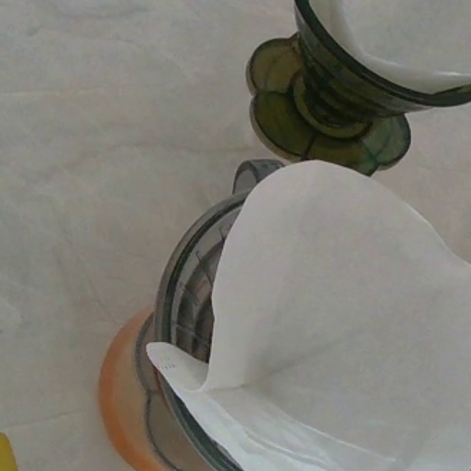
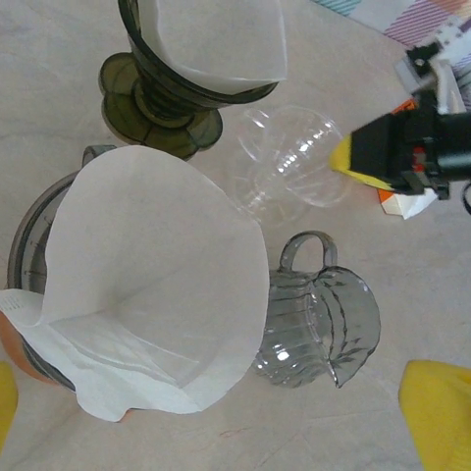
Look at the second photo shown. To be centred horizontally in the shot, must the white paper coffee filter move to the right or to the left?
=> right
